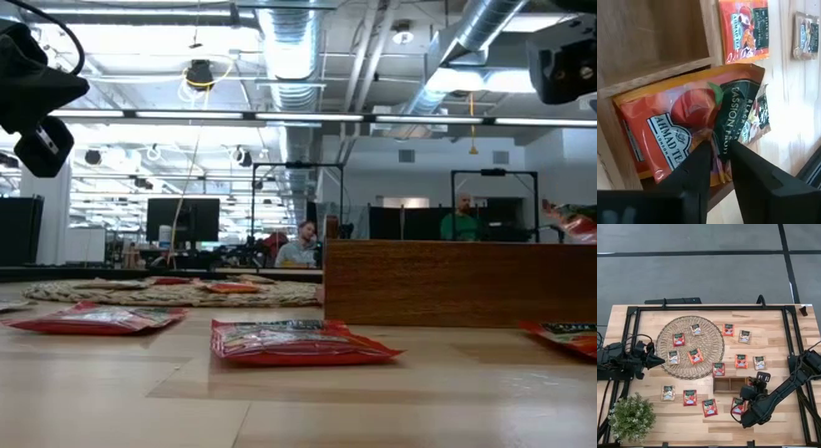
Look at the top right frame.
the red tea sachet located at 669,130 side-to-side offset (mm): left by 26
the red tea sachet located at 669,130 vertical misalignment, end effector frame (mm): up by 13
